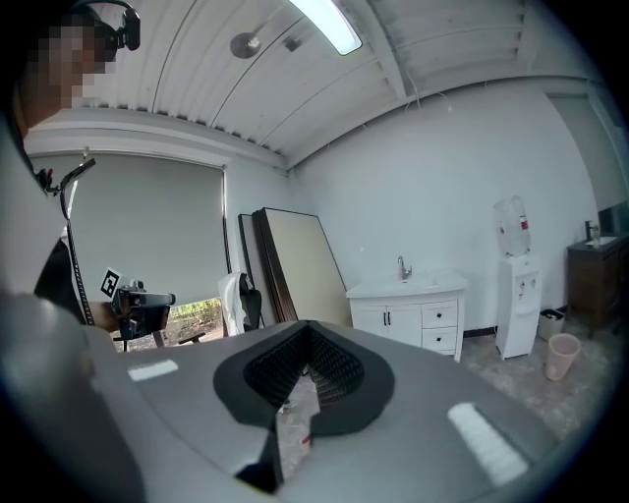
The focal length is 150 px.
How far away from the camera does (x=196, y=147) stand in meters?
1.308

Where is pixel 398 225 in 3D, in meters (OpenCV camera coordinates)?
(0.981, -0.249, 1.510)

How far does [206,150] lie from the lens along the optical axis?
4.645 feet

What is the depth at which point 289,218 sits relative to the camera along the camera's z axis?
1.713 meters

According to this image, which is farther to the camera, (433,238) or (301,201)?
(301,201)

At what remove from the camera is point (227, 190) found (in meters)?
1.708

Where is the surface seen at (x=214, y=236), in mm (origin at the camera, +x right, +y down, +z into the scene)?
(-1164, -139, 1621)

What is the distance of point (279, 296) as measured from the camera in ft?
4.592

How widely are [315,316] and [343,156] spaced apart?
6.793ft

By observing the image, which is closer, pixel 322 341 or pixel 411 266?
pixel 322 341

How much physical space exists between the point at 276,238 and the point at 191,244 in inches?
39.02

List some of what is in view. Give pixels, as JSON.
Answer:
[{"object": "pale roller blind", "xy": [148, 237]}]

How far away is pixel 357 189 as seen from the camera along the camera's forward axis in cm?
179.0

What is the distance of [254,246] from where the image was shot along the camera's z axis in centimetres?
159.6

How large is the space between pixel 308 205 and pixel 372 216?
1038mm

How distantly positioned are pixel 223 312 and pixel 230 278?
1.056ft

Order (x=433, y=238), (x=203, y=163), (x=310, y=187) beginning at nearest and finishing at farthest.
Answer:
(x=433, y=238) < (x=203, y=163) < (x=310, y=187)

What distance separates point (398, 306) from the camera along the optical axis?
1.118 m
